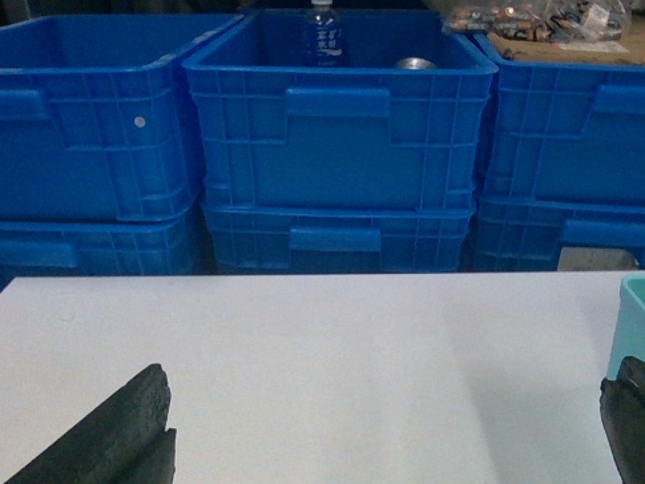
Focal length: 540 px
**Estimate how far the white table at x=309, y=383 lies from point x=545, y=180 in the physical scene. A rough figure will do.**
Measured in 3D, the distance from point x=545, y=180 to the white table at x=309, y=383 is 37 cm.

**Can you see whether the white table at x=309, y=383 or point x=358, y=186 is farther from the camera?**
Looking at the white table at x=309, y=383 and point x=358, y=186, the one further back is point x=358, y=186.

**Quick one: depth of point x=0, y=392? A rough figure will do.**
Seen from the camera, point x=0, y=392 lies at a depth of 45 cm.

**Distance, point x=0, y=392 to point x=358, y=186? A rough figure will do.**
Point x=0, y=392 and point x=358, y=186 sit about 38 cm from each other.

